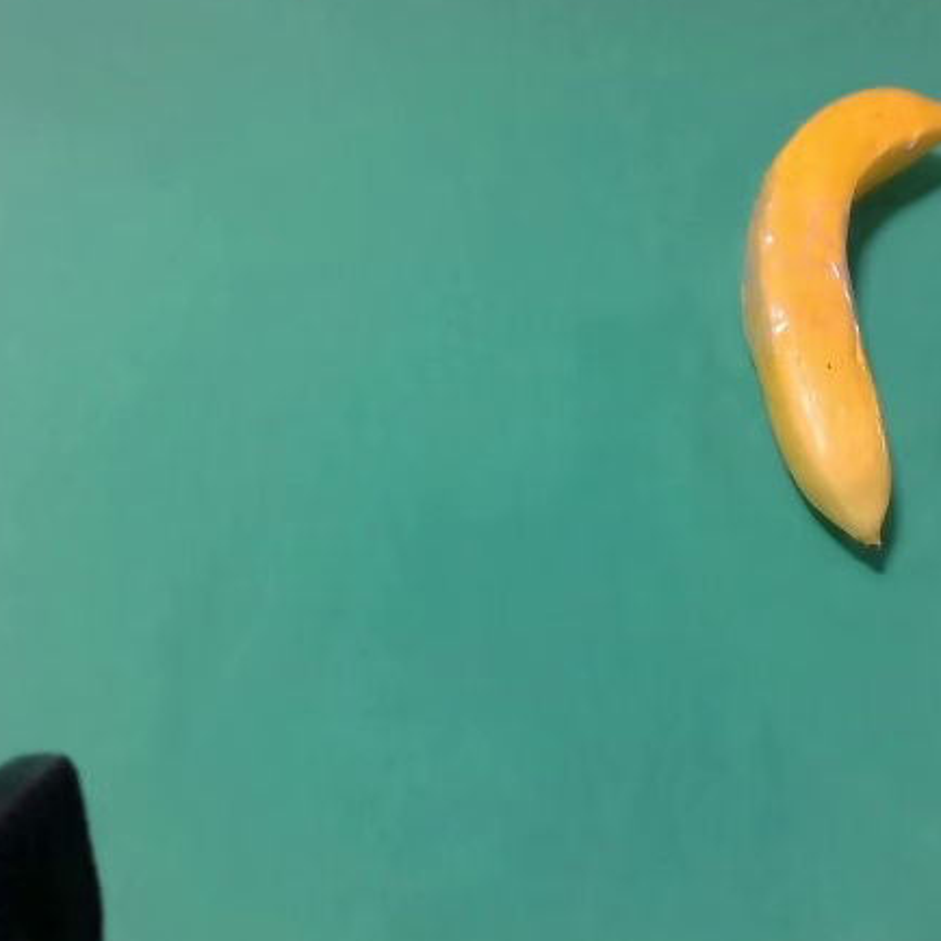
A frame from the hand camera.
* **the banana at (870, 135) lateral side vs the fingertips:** right
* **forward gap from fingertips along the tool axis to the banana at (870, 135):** 36.3 centimetres
